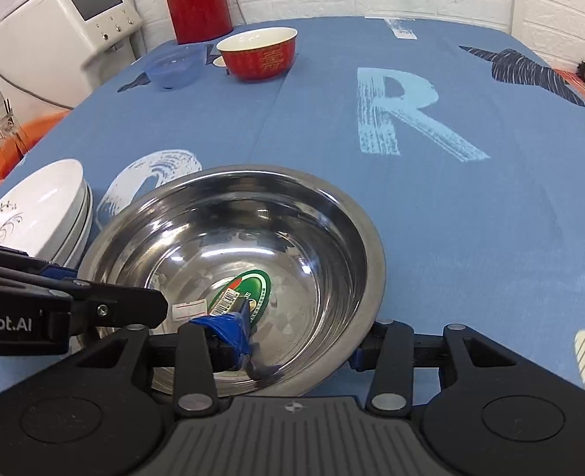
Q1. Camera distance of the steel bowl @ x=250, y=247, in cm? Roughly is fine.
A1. 17 centimeters

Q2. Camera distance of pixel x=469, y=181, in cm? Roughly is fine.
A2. 23 centimeters

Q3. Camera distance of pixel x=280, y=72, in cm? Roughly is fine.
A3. 39 centimeters

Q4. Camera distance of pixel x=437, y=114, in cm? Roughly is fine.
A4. 30 centimeters

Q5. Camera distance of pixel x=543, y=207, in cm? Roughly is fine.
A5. 20 centimeters

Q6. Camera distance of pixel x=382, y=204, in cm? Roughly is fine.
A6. 22 centimeters

